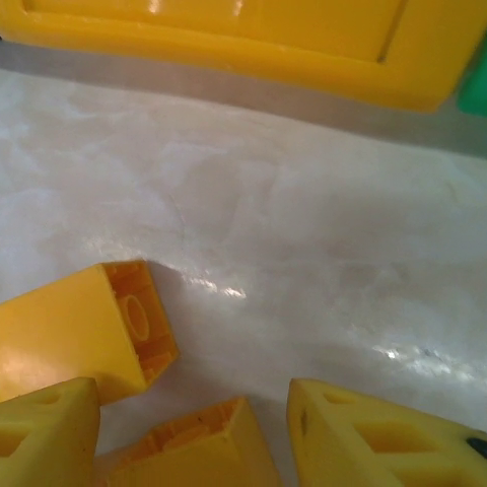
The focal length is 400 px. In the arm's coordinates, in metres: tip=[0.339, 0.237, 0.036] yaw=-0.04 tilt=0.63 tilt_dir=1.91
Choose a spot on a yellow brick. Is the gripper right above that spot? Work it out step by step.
Yellow brick: at (183, 458)
Going straight down, the gripper lands at: (217, 377)
Error right in the picture ≈ 0.000 m
Error up in the picture ≈ -0.010 m
Picture right, in the arm's axes = (cos(yaw), sin(yaw)) = (cos(-0.04), sin(-0.04)) = (0.999, -0.040)
Picture up, in the arm's axes = (-sin(yaw), cos(yaw)) = (0.040, 0.999)
Move = error right × picture right + error up × picture up = 0.000 × (0.999, -0.040) + (-0.010) × (0.040, 0.999) = (0.000, -0.010) m
Goal = tip + move = (0.339, 0.237) + (0.000, -0.010) = (0.339, 0.227) m
Distance to move = √(0.000² + (-0.010)²) = 0.010 m
Lined up (within 0.02 m)? 0.010 < 0.02, so yes
